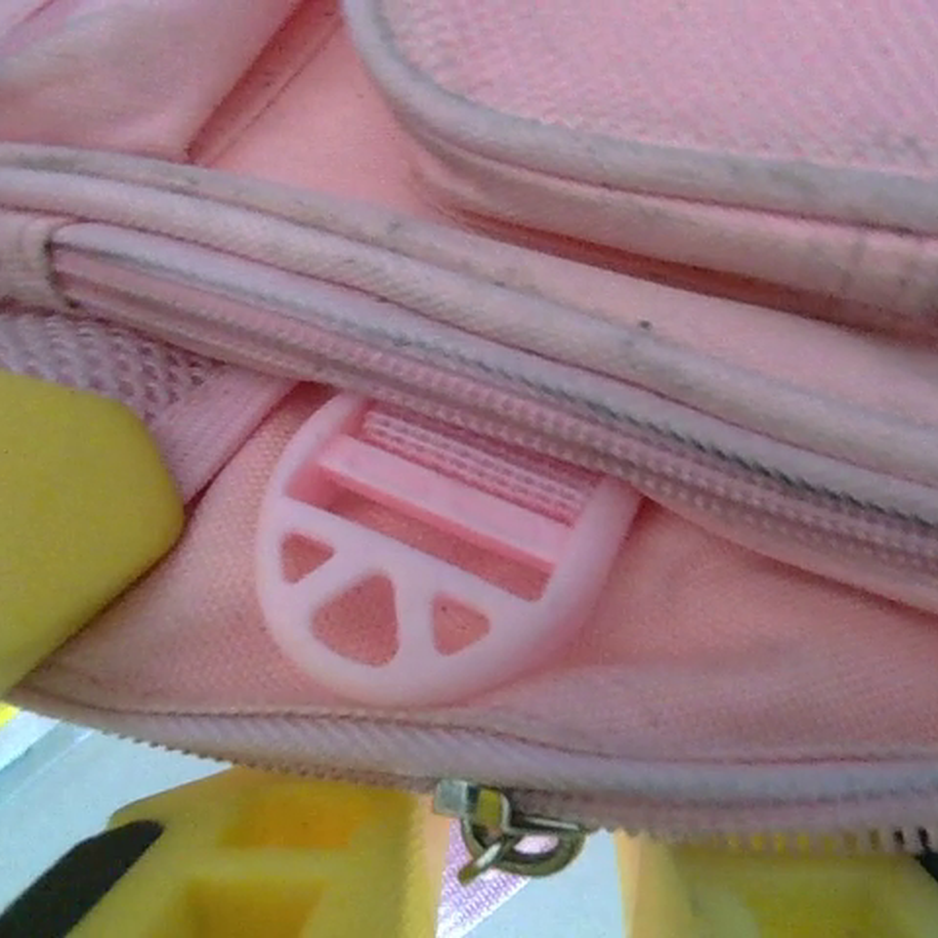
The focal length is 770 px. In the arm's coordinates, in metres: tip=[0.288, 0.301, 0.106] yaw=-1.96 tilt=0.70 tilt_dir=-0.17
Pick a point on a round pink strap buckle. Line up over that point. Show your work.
Round pink strap buckle: pixel (421, 577)
Spot straight below the gripper: (534, 744)
Offset right in the picture ≈ -0.008 m
Offset up in the picture ≈ 0.019 m
Picture right, in the arm's axes = (cos(yaw), sin(yaw)) = (cos(-1.96), sin(-1.96)) = (-0.379, -0.925)
Picture up, in the arm's axes = (-sin(yaw), cos(yaw)) = (0.925, -0.379)
Move = offset right · picture right + offset up · picture up = -0.008 · (-0.379, -0.925) + 0.019 · (0.925, -0.379) = (0.021, 0.000) m
Target = tip + move = (0.288, 0.301) + (0.021, 0.000) = (0.309, 0.301) m
Length of the move = √(0.021² + 0.000²) = 0.021 m
Already lined up (within 0.02 m)? 0.021 ≥ 0.02, so no
